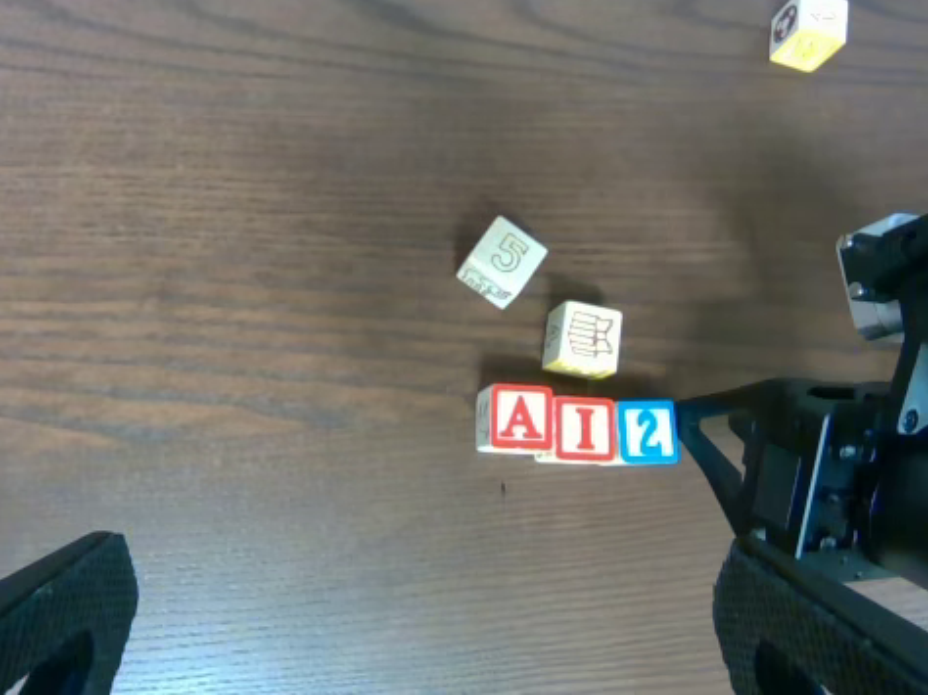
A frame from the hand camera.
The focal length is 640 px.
| the blue block located at x=647, y=414 offset from the gripper tips along pointing direction | 0.19 m |
| left or right from the gripper to the blue block located at x=647, y=414 | right |
